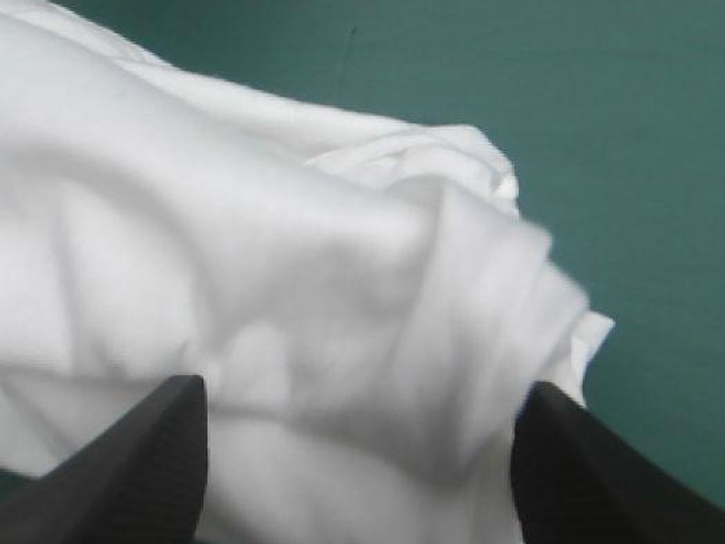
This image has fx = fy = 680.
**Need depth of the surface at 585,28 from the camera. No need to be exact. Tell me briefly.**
The depth is 15 centimeters.

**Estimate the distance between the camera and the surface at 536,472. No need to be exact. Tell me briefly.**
The surface at 536,472 sits about 11 centimeters away.

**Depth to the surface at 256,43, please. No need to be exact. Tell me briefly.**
About 16 centimeters from the camera.

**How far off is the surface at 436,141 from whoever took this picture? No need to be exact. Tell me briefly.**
15 centimeters from the camera.

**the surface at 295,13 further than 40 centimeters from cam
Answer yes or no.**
no

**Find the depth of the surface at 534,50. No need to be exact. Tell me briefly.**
That's 16 centimeters.

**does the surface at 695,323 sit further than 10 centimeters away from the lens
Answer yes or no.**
yes

